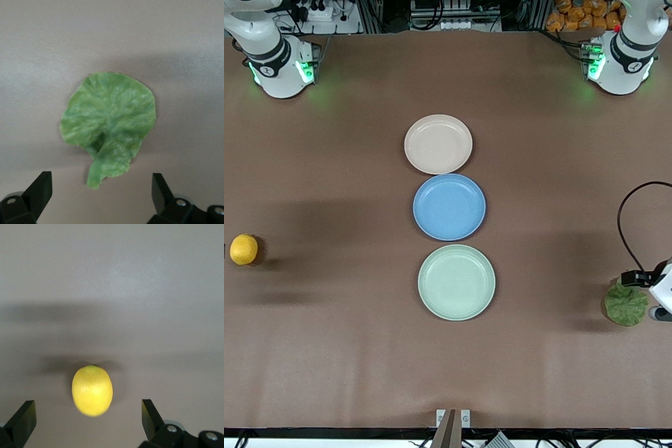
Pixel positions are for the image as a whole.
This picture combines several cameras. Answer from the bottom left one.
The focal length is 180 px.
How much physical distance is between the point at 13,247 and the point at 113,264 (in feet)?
0.537

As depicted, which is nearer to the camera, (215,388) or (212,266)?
(212,266)

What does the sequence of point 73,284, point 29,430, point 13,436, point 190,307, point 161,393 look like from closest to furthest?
point 13,436 → point 29,430 → point 73,284 → point 190,307 → point 161,393

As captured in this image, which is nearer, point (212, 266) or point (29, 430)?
point (29, 430)

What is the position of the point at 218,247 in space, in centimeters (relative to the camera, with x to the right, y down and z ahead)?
(17.5, -14.7, 30.7)

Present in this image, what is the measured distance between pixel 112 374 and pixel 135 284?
168 mm

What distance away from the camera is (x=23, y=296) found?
296 millimetres

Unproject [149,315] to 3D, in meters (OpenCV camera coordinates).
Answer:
(0.066, -0.036, 0.322)

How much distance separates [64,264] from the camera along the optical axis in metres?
0.292

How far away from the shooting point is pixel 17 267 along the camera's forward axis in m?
0.287

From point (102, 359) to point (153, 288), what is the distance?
15.4 cm

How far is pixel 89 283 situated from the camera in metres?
0.301

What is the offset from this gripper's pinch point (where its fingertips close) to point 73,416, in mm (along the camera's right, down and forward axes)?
(-57, 100, 191)

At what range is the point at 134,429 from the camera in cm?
37.1

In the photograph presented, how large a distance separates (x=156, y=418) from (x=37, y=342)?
25.8 centimetres

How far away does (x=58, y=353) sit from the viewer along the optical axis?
0.323 meters

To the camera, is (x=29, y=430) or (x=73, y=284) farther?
(x=73, y=284)

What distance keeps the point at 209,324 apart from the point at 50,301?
0.934 feet

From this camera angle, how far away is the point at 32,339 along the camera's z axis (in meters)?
0.313

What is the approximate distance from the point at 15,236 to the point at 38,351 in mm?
193

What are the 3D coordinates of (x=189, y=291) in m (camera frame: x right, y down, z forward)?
(0.132, -0.077, 0.318)

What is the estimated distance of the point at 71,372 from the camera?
333mm

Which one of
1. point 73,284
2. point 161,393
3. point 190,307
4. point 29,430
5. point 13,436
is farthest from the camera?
point 161,393

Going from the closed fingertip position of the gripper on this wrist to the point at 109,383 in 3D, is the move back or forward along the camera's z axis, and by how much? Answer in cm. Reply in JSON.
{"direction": "forward", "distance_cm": 12.4}

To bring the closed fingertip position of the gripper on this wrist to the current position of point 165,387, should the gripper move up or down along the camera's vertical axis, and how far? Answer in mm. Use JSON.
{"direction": "down", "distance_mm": 40}

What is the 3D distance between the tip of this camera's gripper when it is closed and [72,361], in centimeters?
17.4

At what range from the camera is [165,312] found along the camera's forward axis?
0.323 metres
